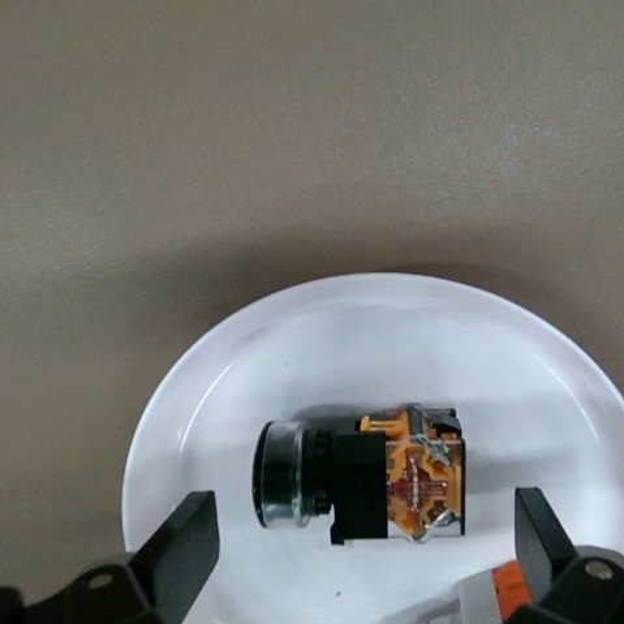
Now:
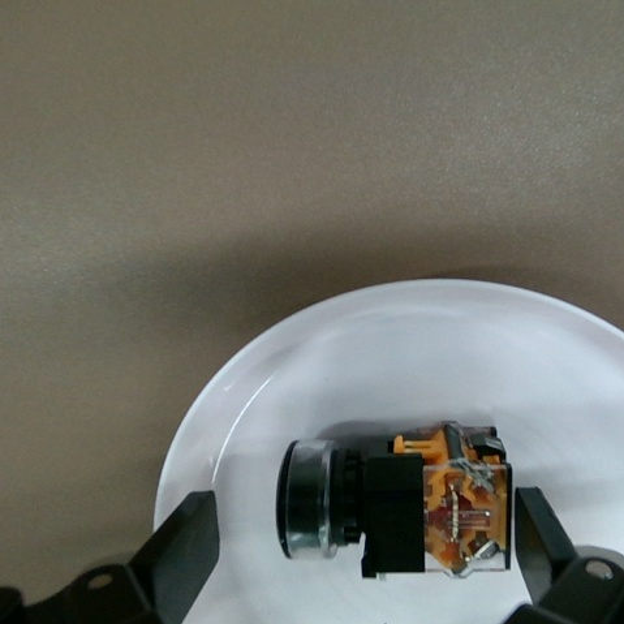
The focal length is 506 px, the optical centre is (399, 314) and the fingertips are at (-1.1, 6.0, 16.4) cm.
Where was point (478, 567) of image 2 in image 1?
[436, 533]
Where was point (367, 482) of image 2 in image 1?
[335, 457]
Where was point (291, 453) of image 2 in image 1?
[266, 432]
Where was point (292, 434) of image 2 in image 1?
[261, 414]
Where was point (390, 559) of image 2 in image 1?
[356, 527]
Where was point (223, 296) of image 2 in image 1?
[191, 286]
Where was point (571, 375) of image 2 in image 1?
[517, 368]
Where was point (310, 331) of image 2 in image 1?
[273, 319]
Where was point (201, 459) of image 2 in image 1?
[167, 440]
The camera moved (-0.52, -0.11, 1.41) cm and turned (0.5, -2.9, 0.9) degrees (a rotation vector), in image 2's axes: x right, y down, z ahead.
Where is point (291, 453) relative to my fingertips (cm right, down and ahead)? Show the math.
Same point in image 1: (266, 432)
Lens distortion: small
Corrected for the turn = (266, 432) rotated by (-0.5, 2.9, -0.9) degrees = (295, 437)
Parallax in y = 437 − 453 = -16 px
Pixels from centre = 437 − 314 = 123 px
Depth = (focal length × move down − pixels from centre × move ahead) ÷ parallax = (506 × (-0.11) − 123 × 1.41) ÷ (-16) = (-55.66 − 173.43) ÷ (-16) = -229.09 ÷ (-16) = 14.3 cm
Right of the camera = (x − centre x) × depth ÷ focal length = (291 − 399) × 14.3 ÷ 506 = -3.1 cm
Down from the camera = (y − centre y) × depth ÷ focal length = (453 − 314) × 14.3 ÷ 506 = 3.9 cm
Offset = (right, down, depth) − fingertips = (-3.1, 3.9, 14.3) − (-1.1, 6.0, 16.4) = (-2.0, -2.1, -2.1) cm
If I closed now, would that point be between the fingertips? no
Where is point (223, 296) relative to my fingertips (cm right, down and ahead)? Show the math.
Same point in image 1: (191, 286)
Lens distortion: small
Corrected for the turn = (191, 286) rotated by (-0.5, 2.9, -0.9) degrees = (220, 294)
Parallax in x = 220 − 223 = -3 px, too small to triangulate
Estimated depth ≈ 16.5 cm
Right of the camera = (x − centre x) × depth ÷ focal length = (223 − 399) × 16.5 ÷ 506 = -5.7 cm
Down from the camera = (y − centre y) × depth ÷ focal length = (296 − 314) × 16.5 ÷ 506 = -0.6 cm
Offset = (right, down, depth) − fingertips = (-5.7, -0.6, 16.5) − (-1.1, 6.0, 16.4) = (-4.6, -6.6, 0.1) cm
If I closed now, would that point be between the fingertips? no
